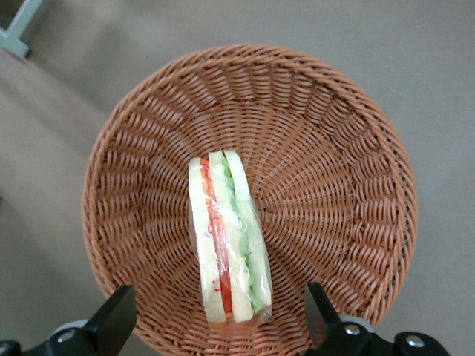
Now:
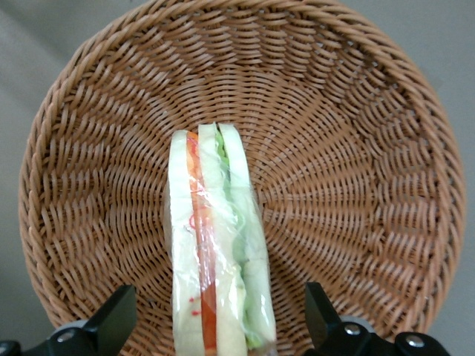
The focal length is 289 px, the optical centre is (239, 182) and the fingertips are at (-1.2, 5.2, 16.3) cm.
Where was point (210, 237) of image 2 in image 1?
[223, 238]
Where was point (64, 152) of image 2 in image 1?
[110, 183]
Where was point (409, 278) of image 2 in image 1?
[381, 259]
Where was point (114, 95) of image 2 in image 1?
[143, 135]
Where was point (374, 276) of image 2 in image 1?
[356, 259]
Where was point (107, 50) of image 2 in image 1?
[137, 105]
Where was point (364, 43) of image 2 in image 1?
[328, 83]
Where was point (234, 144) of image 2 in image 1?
[237, 166]
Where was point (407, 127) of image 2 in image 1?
[369, 142]
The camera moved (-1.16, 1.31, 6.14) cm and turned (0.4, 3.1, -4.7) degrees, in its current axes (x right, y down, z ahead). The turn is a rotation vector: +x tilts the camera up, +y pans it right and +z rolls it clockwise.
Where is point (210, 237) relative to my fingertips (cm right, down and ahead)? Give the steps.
In image 1: (223, 238)
Lens distortion: small
Corrected for the turn = (223, 238) rotated by (-0.4, -3.1, 4.7) degrees = (203, 238)
Parallax in x = 203 - 210 = -7 px, too small to triangulate
Estimated depth ≈ 14.8 cm
Right of the camera = (x - centre x) × depth / focal length = (210 - 239) × 14.8 / 289 = -1.5 cm
Down from the camera = (y - centre y) × depth / focal length = (237 - 182) × 14.8 / 289 = 2.8 cm
Offset = (right, down, depth) - fingertips = (-1.5, 2.8, 14.8) - (-1.2, 5.2, 16.3) = (-0.3, -2.4, -1.5) cm
Between the fingers? no
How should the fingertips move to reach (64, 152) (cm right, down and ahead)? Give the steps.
In image 1: (110, 183)
Lens distortion: small
Corrected for the turn = (110, 183) rotated by (-0.4, -3.1, 4.7) degrees = (91, 174)
Parallax in x = 91 - 64 = 27 px
Pixels from centre = 91 - 239 = -148 px
Depth = (focal length × move right - pixels from centre × move ahead) / parallax = (289 × (-1.16) - (-148) × 6.14) / 27 = (-335.24 - (-908.72)) / 27 = 573.48 / 27 = 21.2 cm
Right of the camera ≈ -13.0 cm
Down from the camera ≈ -2.2 cm
Offset = (right, down, depth) - fingertips = (-13.0, -2.2, 21.2) - (-1.2, 5.2, 16.3) = (-11.8, -7.4, 4.9) cm
Between the fingers? no
